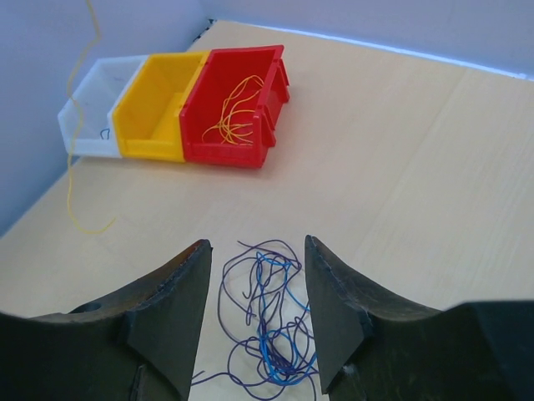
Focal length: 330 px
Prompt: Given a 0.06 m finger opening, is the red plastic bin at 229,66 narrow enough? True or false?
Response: false

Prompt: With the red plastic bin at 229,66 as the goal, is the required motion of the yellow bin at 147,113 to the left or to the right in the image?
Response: right

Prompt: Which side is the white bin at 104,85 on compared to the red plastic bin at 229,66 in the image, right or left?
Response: left

